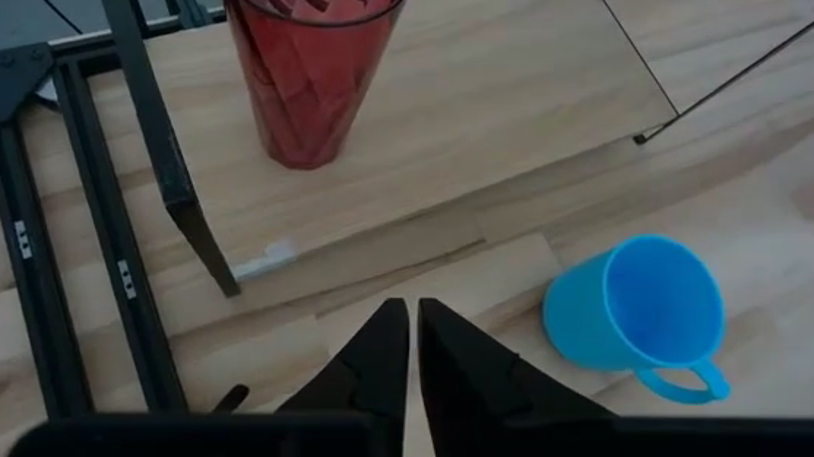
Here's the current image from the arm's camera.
Question: Does the blue cup lie on the left-hand or right-hand side of the gripper?
Answer: right

Question: Robot, how far forward along the approach axis is the blue cup from your fingertips? Measure in cm.
Answer: about 23.2 cm

